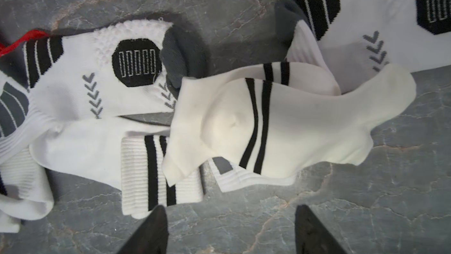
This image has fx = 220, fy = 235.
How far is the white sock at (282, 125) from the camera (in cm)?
17.1
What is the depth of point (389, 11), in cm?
18.7
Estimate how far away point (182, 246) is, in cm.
24.3
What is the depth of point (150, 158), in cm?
22.6
